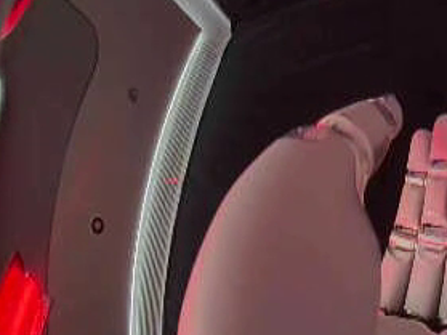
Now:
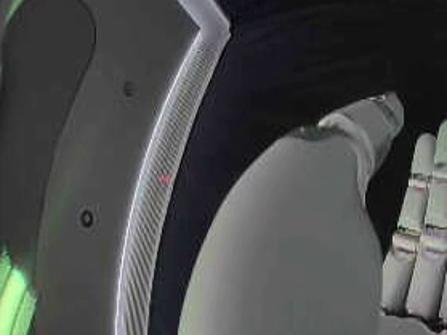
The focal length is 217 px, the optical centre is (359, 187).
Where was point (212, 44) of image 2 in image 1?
[213, 44]
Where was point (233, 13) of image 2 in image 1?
[233, 12]
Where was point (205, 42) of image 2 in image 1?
[207, 43]
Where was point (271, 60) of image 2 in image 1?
[273, 54]
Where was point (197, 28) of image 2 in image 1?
[198, 29]
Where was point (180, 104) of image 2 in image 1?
[184, 107]
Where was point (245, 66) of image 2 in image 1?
[248, 63]
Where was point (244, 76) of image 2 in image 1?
[247, 73]
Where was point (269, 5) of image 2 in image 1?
[269, 1]
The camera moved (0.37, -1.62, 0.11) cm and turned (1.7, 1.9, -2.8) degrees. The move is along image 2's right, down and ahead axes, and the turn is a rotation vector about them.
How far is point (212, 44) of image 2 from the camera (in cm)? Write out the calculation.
In image 1: (213, 44)
Lens distortion: too large to triangulate
Estimated depth ≈ 112.8 cm
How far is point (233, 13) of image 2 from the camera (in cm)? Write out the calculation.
In image 1: (233, 12)
Lens distortion: too large to triangulate
Estimated depth ≈ 116.8 cm
